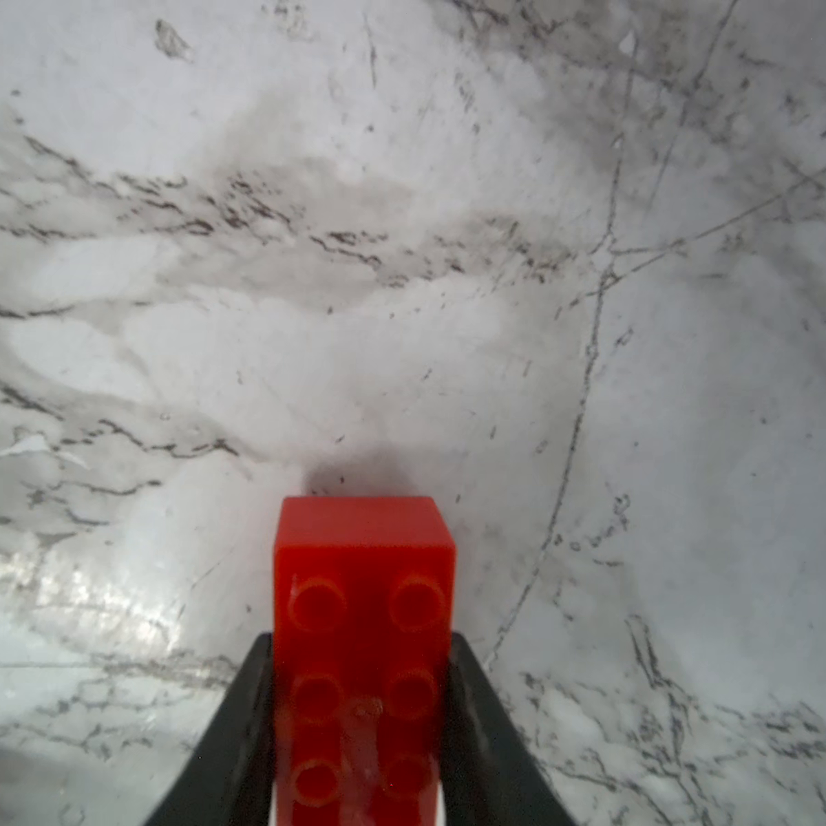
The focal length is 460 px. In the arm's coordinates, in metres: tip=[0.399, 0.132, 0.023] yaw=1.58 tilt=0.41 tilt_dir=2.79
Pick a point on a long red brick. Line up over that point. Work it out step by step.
Long red brick: pixel (365, 551)
Spot straight below the gripper: (364, 664)
Error right in the image ≈ -0.003 m
Error up in the image ≈ 0.028 m
Image right, in the arm's axes = (cos(yaw), sin(yaw)) = (cos(1.58), sin(1.58)) = (-0.009, 1.000)
Image up, in the arm's axes = (-sin(yaw), cos(yaw)) = (-1.000, -0.009)
Move = error right · image right + error up · image up = -0.003 · (-0.009, 1.000) + 0.028 · (-1.000, -0.009) = (-0.028, -0.003) m
New position = tip + move = (0.399, 0.132) + (-0.028, -0.003) = (0.371, 0.129) m
Length of the move = √((-0.028)² + (-0.003)²) = 0.028 m
Lined up to begin with (within 0.02 m)? 0.028 ≥ 0.02, so no
